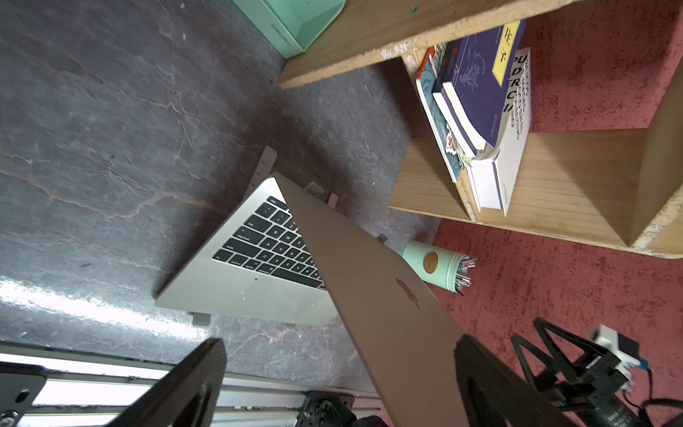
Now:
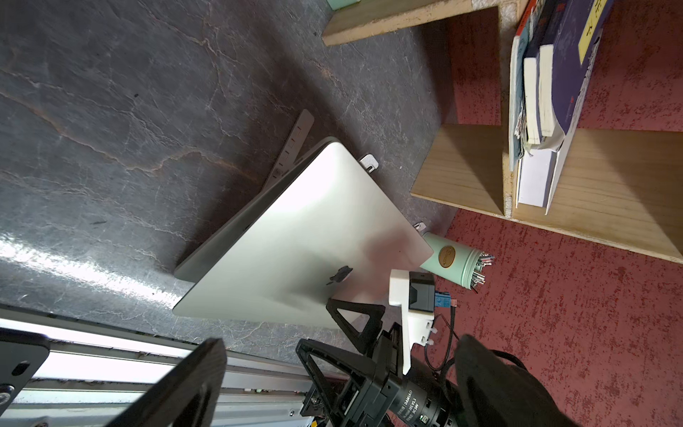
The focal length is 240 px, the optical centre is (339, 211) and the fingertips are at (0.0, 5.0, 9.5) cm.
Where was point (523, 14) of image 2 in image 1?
[422, 61]
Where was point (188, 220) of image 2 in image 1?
[166, 254]
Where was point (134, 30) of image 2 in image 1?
[108, 107]
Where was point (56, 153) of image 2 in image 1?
[47, 213]
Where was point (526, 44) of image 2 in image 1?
[433, 81]
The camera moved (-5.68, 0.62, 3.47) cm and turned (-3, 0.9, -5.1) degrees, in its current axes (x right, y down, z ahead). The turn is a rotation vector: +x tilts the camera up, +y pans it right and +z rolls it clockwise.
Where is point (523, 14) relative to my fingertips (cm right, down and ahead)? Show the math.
Same point in image 1: (422, 61)
Lens distortion: small
Corrected for the turn = (422, 61) rotated by (3, -0.9, 5.1) degrees = (434, 52)
Shift in x = 434 - 523 = -89 px
Pixels from centre = 434 - 339 = 95 px
Depth = (focal length * move right - pixels from centre * move ahead) / shift = (240 * (-5.68) - 95 * 3.47) / (-89) = (-1363.2 - 329.65) / (-89) = -1692.85 / (-89) = 19.0 cm
Right of the camera ~ 14.6 cm
Down from the camera ~ -14.7 cm
Offset = (right, down, depth) - fingertips = (14.6, -14.7, 19.0) - (0.0, 5.0, 9.5) = (14.6, -19.7, 9.5) cm
Between the fingers? no
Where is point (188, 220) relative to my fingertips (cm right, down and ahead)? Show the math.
Same point in image 1: (166, 254)
Lens distortion: small
Corrected for the turn = (166, 254) rotated by (3, -0.9, 5.1) degrees = (159, 226)
Shift in x = 159 - 188 = -29 px
Pixels from centre = 159 - 339 = -180 px
Depth = (focal length * move right - pixels from centre * move ahead) / shift = (240 * (-5.68) - (-180) * 3.47) / (-29) = (-1363.2 - (-624.6)) / (-29) = -738.6 / (-29) = 25.5 cm
Right of the camera ~ -16.0 cm
Down from the camera ~ 0.8 cm
Offset = (right, down, depth) - fingertips = (-16.0, 0.8, 25.5) - (0.0, 5.0, 9.5) = (-16.0, -4.2, 16.0) cm
Between the fingers? no
